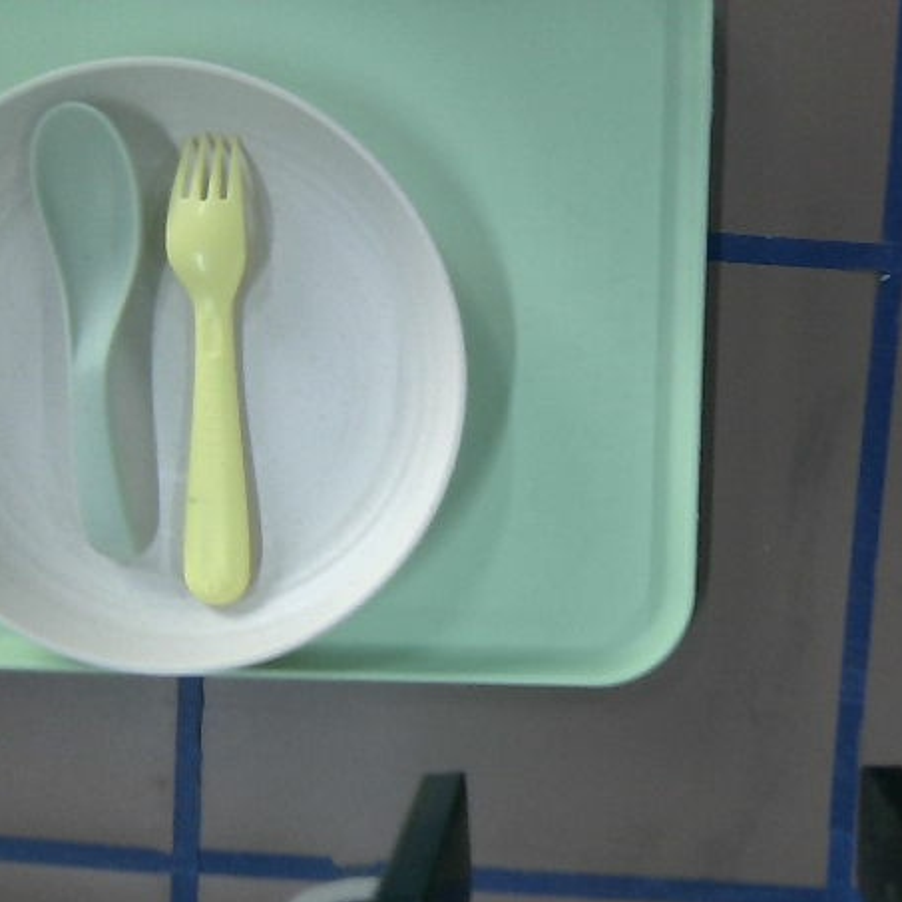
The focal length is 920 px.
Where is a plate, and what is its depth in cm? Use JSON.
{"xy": [355, 373], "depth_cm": 32.6}
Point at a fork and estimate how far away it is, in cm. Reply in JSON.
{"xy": [210, 190], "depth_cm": 31.2}
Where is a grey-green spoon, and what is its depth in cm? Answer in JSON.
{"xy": [80, 160], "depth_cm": 30.7}
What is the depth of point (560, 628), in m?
0.335
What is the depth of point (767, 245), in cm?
32.7
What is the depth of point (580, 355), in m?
0.329
